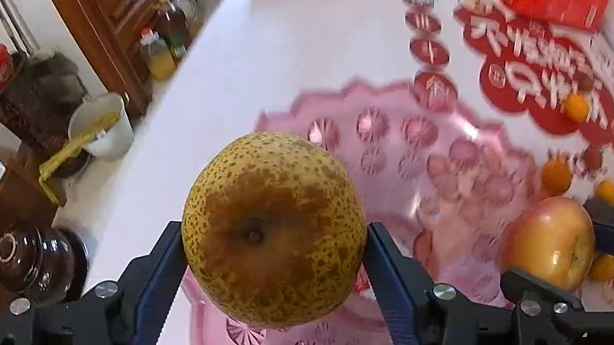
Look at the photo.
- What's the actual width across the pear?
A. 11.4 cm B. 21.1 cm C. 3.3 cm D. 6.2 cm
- D. 6.2 cm
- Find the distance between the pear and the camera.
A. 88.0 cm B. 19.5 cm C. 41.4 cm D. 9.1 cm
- D. 9.1 cm
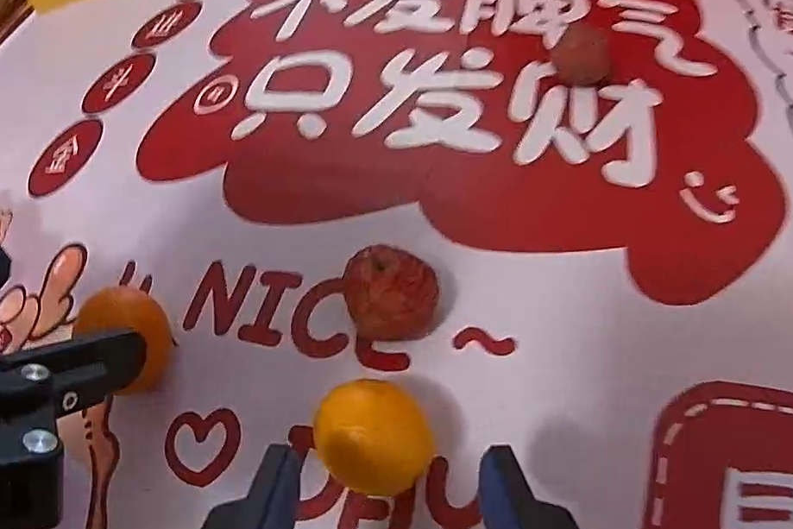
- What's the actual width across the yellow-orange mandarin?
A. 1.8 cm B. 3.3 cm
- B. 3.3 cm
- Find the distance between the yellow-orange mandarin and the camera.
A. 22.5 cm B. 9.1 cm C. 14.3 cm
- C. 14.3 cm
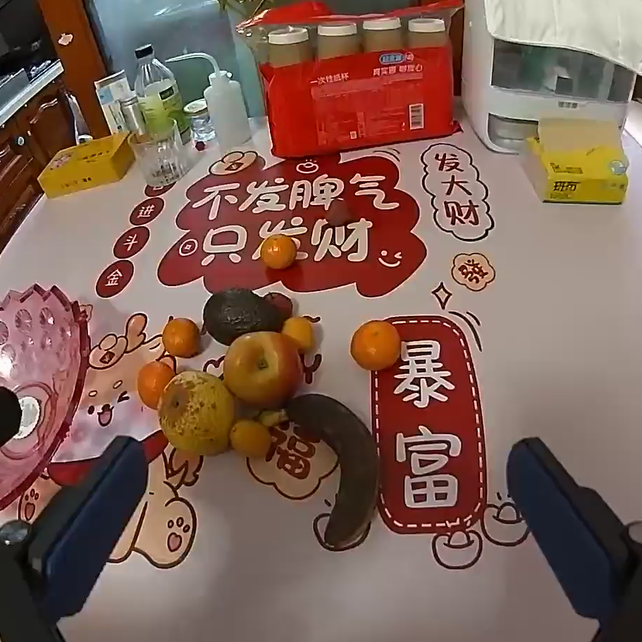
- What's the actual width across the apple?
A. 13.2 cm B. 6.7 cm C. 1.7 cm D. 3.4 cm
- B. 6.7 cm
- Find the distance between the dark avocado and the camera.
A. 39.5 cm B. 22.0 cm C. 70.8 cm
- A. 39.5 cm
